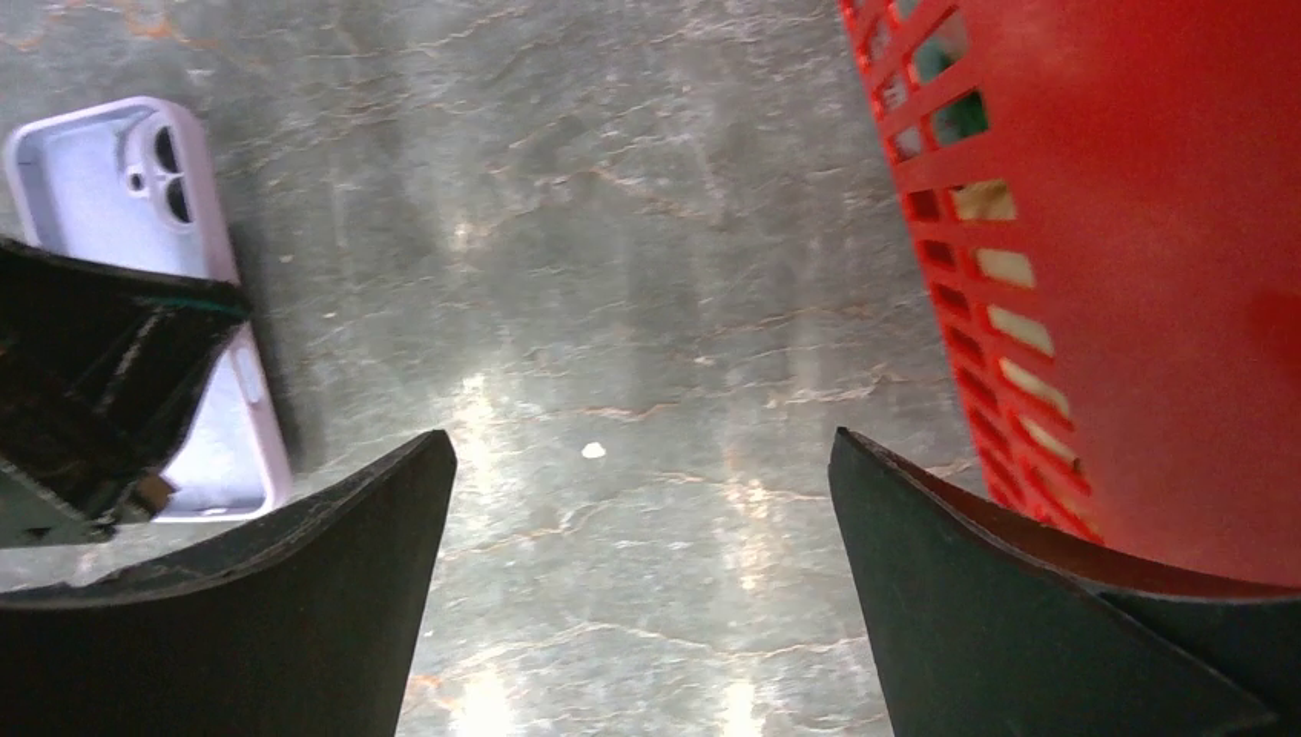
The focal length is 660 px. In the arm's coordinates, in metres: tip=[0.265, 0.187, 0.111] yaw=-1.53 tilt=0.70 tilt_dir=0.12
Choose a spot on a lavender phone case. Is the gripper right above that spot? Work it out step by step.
Lavender phone case: at (111, 161)
Where the gripper would land: (659, 365)
Gap right in the image ≈ -0.203 m
Gap up in the image ≈ 0.078 m
Image right, in the arm's axes = (cos(yaw), sin(yaw)) = (cos(-1.53), sin(-1.53)) = (0.041, -0.999)
Image up, in the arm's axes = (-sin(yaw), cos(yaw)) = (0.999, 0.041)
Move = gap right × image right + gap up × image up = -0.203 × (0.041, -0.999) + 0.078 × (0.999, 0.041) = (0.070, 0.206) m
New position = tip + move = (0.265, 0.187) + (0.070, 0.206) = (0.335, 0.393) m
Length of the move = √(0.070² + 0.206²) = 0.218 m
Lined up (within 0.02 m)? 0.218 ≥ 0.02, so no
